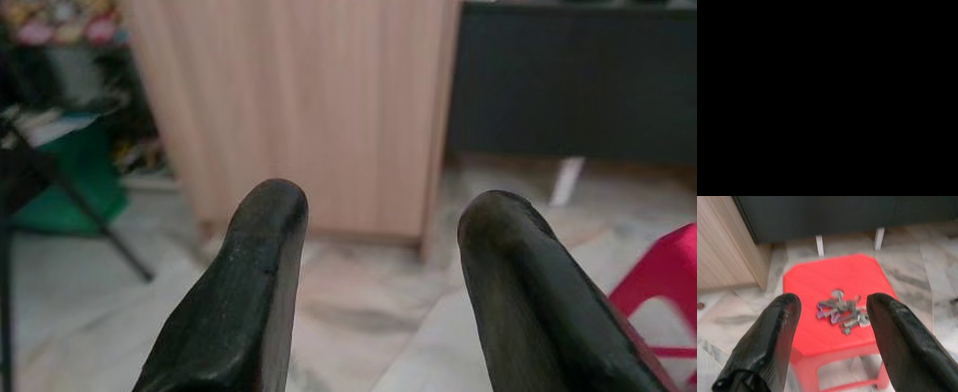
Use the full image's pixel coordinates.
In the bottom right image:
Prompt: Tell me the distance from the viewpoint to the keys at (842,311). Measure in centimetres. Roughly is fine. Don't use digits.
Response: thirty-five centimetres

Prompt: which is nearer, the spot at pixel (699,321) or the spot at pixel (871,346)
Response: the spot at pixel (871,346)

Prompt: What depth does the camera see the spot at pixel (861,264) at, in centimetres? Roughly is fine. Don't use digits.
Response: forty-five centimetres

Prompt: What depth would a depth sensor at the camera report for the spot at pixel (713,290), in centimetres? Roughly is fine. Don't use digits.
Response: ninety-seven centimetres

